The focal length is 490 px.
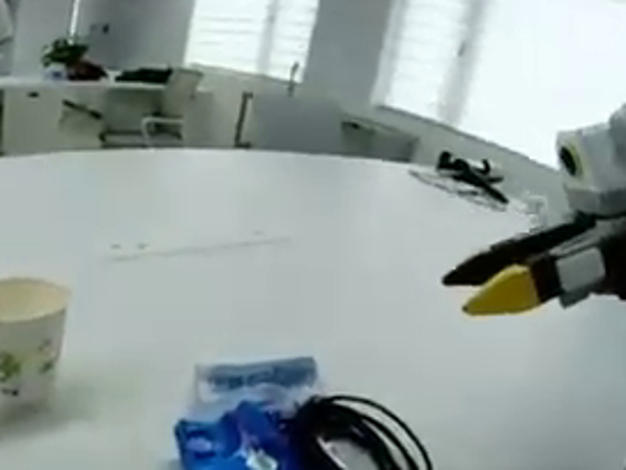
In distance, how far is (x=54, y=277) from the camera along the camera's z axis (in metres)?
0.49

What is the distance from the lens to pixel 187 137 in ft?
11.12

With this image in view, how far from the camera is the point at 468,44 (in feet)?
8.79

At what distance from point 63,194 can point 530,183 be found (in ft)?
7.77

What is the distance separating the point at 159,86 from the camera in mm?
3430

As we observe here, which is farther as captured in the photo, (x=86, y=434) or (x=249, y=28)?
(x=249, y=28)

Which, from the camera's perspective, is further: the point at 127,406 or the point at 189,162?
the point at 189,162

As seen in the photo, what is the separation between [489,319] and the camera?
2.193 ft

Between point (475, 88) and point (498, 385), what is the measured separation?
2.54 m

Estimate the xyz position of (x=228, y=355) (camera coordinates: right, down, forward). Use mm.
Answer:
(-76, 109, 428)

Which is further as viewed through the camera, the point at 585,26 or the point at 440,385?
the point at 585,26

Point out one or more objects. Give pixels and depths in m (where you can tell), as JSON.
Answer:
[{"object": "coiled black cable", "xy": [364, 452]}, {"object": "paper cup", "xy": [19, 337], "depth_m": 0.270}, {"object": "white table", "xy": [189, 275], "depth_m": 0.563}]

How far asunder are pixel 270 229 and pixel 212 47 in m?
4.11

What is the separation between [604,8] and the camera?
2.08 meters

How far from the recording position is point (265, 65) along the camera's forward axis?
3934 mm

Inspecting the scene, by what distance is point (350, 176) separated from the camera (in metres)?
1.39

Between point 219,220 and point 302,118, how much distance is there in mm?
1456

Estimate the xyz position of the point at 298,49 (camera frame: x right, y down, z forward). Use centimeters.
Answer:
(-8.2, -147.3, 366.8)
